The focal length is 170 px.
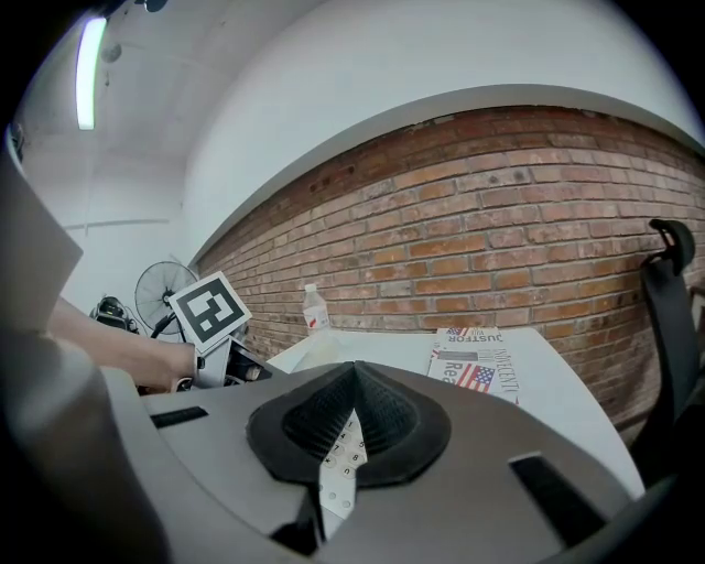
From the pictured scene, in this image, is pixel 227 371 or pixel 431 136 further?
pixel 431 136

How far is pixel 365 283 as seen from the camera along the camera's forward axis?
0.61 m

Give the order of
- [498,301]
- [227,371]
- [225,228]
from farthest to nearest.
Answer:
[225,228], [498,301], [227,371]

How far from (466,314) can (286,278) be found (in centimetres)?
79.7

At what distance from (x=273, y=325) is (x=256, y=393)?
103.0 cm

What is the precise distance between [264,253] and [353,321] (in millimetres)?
653

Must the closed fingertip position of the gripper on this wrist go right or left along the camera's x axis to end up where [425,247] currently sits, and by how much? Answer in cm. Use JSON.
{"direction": "right", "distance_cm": 23.1}

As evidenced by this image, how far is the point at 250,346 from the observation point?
4.015ft

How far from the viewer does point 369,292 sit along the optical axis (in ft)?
1.99

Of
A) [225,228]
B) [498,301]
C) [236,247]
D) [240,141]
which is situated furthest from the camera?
[236,247]

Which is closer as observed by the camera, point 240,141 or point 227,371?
point 227,371

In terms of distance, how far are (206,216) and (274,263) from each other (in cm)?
86.4

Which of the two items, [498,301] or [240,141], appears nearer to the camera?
[498,301]

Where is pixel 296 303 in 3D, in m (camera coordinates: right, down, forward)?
(-0.289, 0.114, 0.816)

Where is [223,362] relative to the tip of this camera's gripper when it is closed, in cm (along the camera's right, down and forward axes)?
(-11.3, 2.2, 1.4)

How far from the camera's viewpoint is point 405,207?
1.637 ft

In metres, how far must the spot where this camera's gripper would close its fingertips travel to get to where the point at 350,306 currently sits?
0.55

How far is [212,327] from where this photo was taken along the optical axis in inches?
4.99

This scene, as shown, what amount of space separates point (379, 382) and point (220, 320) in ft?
0.51

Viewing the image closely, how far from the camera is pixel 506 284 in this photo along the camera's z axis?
38.5 cm

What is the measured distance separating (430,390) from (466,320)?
1.644 ft

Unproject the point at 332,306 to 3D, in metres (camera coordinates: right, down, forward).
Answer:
(-0.093, 0.110, 0.704)

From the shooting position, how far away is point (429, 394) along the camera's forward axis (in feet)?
0.21

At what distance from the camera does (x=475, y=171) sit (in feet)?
1.23

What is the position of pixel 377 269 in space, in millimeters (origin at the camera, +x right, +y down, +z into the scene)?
(83, -42, 578)

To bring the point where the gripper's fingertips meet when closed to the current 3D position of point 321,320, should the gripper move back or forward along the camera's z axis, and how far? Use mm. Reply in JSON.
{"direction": "forward", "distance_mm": 354}

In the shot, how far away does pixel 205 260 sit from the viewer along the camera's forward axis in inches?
62.33
